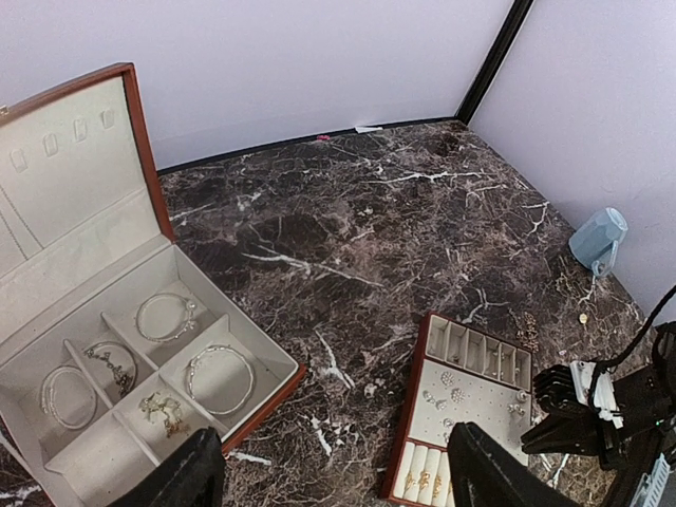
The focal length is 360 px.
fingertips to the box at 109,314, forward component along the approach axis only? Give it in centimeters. approx. 18.5 cm
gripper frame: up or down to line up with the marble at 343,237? down
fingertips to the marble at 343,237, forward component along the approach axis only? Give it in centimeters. approx. 37.3 cm
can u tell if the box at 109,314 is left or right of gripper left
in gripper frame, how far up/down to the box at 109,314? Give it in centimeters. down by 8.5 cm
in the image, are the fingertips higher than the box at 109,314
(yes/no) no
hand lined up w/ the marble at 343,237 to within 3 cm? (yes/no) no
